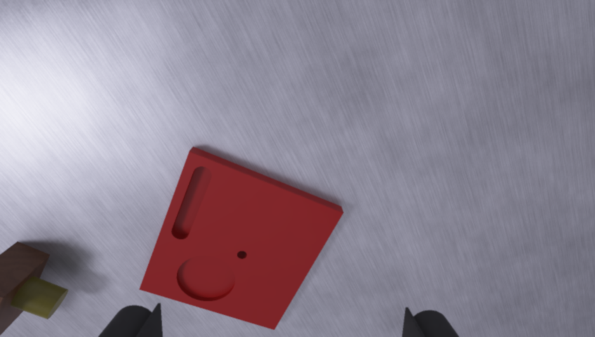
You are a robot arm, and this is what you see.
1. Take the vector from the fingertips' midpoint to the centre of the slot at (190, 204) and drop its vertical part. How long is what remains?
8 cm.
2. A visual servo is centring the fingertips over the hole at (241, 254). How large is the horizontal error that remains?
9 cm.
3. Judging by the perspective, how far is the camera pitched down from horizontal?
68°.
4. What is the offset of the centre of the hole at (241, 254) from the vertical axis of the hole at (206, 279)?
4 cm.
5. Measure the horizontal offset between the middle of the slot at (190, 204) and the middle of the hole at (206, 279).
7 cm.
